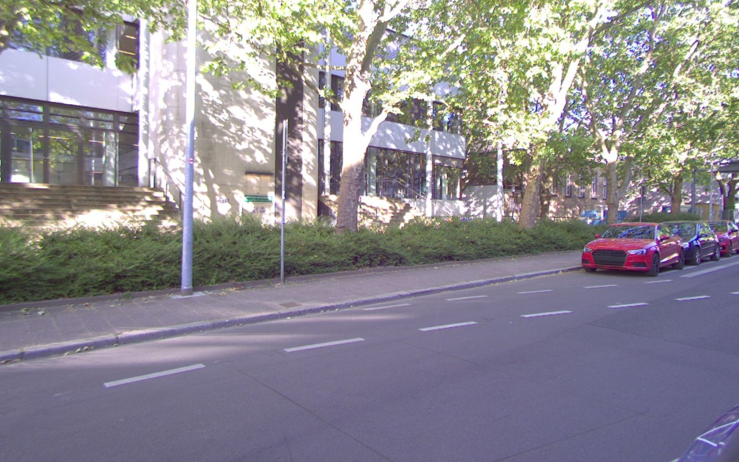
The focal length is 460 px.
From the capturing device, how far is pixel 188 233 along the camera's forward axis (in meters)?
9.44

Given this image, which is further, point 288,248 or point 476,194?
point 476,194

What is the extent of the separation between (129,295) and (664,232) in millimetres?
13436

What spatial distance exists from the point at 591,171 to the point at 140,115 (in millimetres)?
53771

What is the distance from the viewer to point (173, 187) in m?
16.1

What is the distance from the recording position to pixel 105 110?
18.4 metres

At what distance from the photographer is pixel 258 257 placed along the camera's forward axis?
9.32 meters

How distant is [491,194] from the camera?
43.8 meters

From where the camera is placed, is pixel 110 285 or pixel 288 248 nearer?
pixel 110 285

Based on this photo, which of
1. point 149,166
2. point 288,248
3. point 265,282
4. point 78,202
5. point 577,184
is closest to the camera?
point 265,282

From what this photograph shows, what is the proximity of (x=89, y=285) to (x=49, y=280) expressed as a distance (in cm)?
59

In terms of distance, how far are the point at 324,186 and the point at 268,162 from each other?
365 centimetres

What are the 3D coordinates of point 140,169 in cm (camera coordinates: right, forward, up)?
(-811, 1570, 210)

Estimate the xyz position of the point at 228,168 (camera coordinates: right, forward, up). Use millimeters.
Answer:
(-5327, 16918, 2268)

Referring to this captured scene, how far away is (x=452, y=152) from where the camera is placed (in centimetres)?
3386

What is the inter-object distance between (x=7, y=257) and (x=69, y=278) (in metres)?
0.88

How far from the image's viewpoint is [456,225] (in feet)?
52.7

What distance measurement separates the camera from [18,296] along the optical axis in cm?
649

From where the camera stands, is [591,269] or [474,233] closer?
[591,269]

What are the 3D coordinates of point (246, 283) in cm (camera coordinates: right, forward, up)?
(-240, 883, -99)

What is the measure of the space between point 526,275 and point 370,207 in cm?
1016

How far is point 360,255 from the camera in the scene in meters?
11.1

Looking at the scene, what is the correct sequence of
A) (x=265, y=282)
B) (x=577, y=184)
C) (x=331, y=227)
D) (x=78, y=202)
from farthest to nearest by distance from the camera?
(x=577, y=184) > (x=78, y=202) > (x=331, y=227) > (x=265, y=282)
